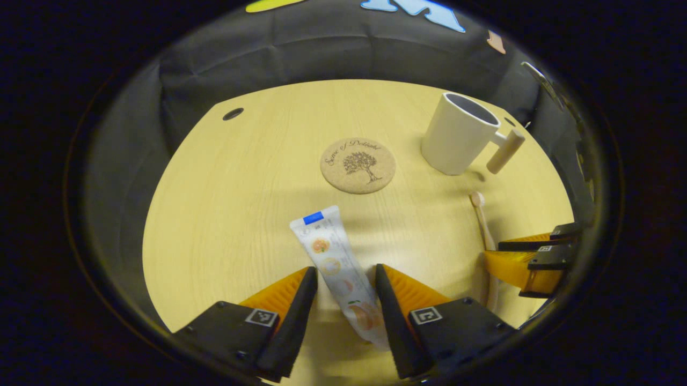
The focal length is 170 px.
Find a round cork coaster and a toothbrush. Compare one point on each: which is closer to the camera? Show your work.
Round cork coaster: at (356, 162), depth ≈ 21.8 cm
Toothbrush: at (478, 200), depth ≈ 18.1 cm
Comparison: 18.1 < 21.8
Closer: toothbrush
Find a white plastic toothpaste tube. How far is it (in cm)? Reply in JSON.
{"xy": [318, 228], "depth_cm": 16.6}
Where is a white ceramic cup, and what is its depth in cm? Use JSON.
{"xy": [463, 124], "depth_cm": 13.1}
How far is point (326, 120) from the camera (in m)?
0.274
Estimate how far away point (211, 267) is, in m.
0.144
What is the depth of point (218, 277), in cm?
13.9
